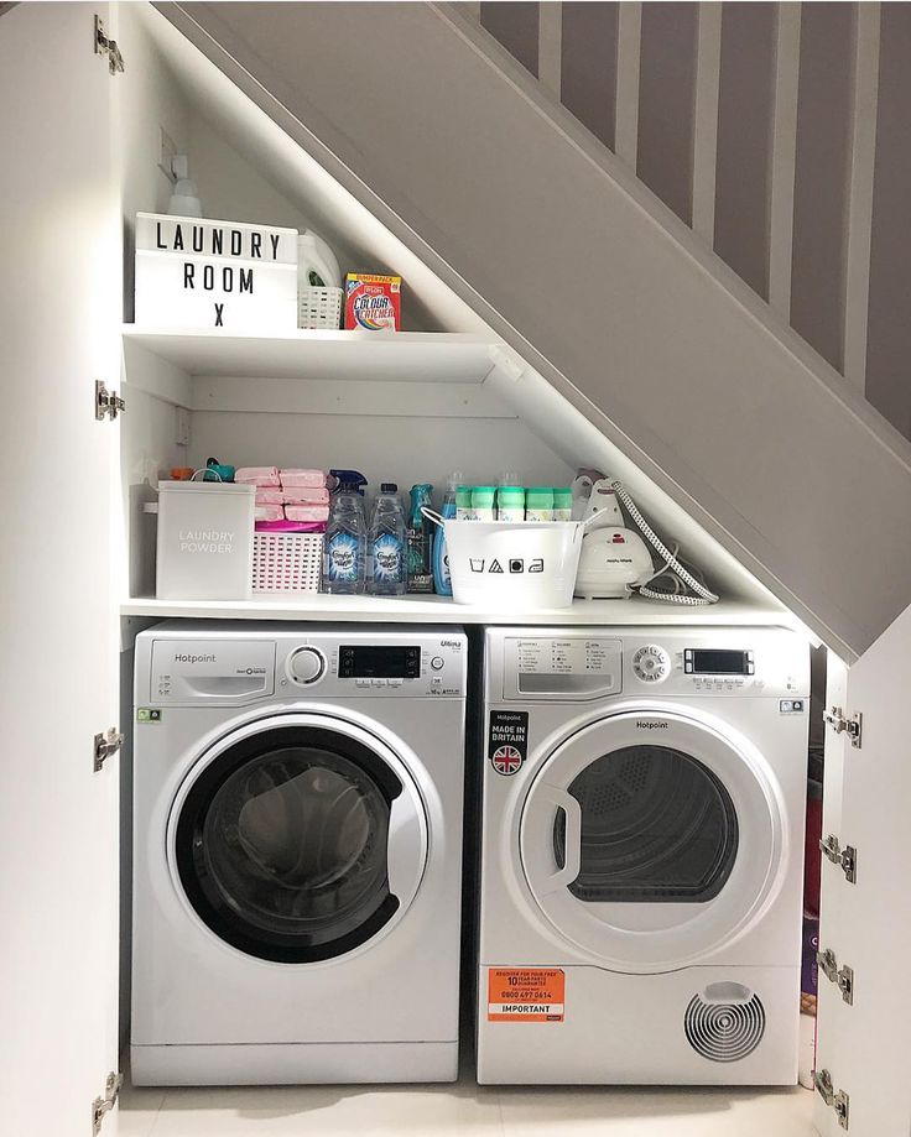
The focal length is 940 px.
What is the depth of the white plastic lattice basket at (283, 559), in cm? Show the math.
Endpoints: (252, 562), (322, 562)
Physical size: about 17.5 cm
Apparent size = 322 - 252 = 70 px
Depth = focal length * physical size / apparent size = 940 * 17.5 / 70 = 235.0 cm
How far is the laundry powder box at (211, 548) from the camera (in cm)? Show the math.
Endpoints: (204, 481), (204, 601)
Physical size: about 26.3 cm
Apparent size = 601 - 481 = 120 px
Depth = focal length * physical size / apparent size = 940 * 26.3 / 120 = 206.0 cm
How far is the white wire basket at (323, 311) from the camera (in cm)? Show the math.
Endpoints: (297, 308), (343, 308)
Physical size: about 10.6 cm
Apparent size = 343 - 297 = 46 px
Depth = focal length * physical size / apparent size = 940 * 10.6 / 46 = 216.6 cm
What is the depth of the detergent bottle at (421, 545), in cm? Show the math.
Endpoints: (419, 484), (419, 593)
Physical size: about 28.7 cm
Apparent size = 593 - 484 = 109 px
Depth = focal length * physical size / apparent size = 940 * 28.7 / 109 = 247.5 cm
